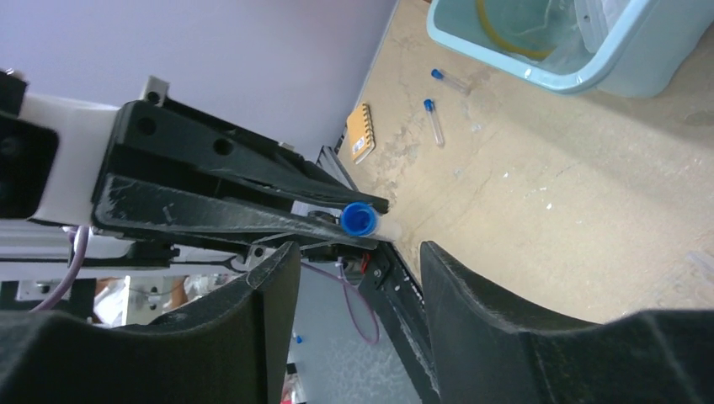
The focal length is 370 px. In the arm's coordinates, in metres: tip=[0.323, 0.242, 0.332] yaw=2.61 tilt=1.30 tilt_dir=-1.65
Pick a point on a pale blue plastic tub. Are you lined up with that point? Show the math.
Pale blue plastic tub: at (660, 27)
Going straight down, the gripper lands at: (668, 255)
Gap right in the image: about 0.045 m (measured parallel to the ground, though from here the point appears left of the landing spot)
Gap up in the image: about 0.155 m
Image right, in the arm's axes = (cos(yaw), sin(yaw)) = (cos(2.61), sin(2.61)) = (-0.862, 0.507)
Image up, in the arm's axes = (-sin(yaw), cos(yaw)) = (-0.507, -0.862)
Move = gap right * image right + gap up * image up = 0.045 * (-0.862, 0.507) + 0.155 * (-0.507, -0.862) = (-0.117, -0.111) m
New position = tip + move = (0.323, 0.242) + (-0.117, -0.111) = (0.206, 0.131) m
Distance to move = sqrt((-0.117)^2 + (-0.111)^2) = 0.161 m
Lined up (within 0.02 m)? 0.161 >= 0.02, so no
